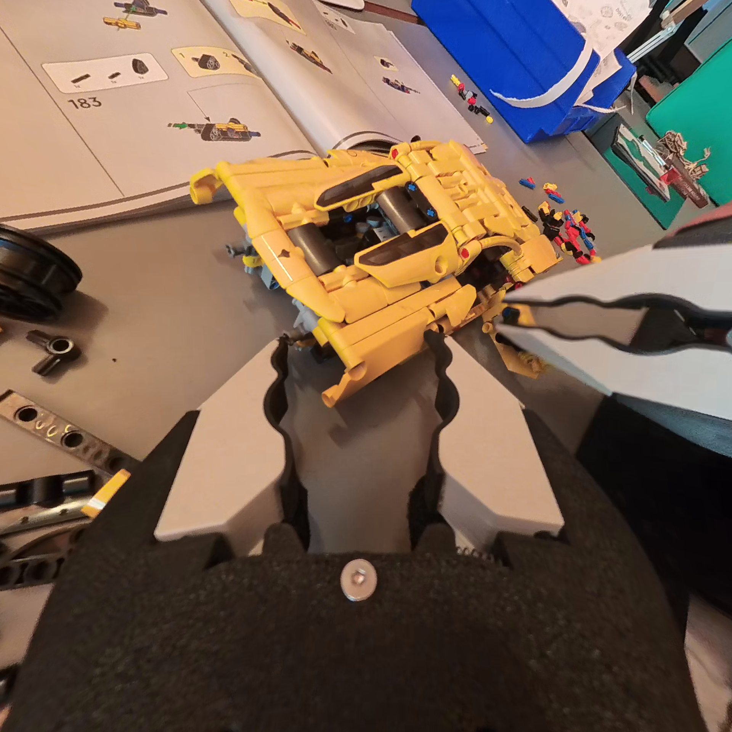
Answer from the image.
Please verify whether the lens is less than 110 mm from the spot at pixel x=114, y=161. no
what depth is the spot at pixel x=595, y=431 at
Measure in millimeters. roughly 234 mm
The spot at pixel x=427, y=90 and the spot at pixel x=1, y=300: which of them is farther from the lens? the spot at pixel x=427, y=90
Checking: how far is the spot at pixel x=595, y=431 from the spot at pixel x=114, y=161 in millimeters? roughly 345 mm
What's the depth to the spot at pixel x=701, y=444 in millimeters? roughly 122 mm
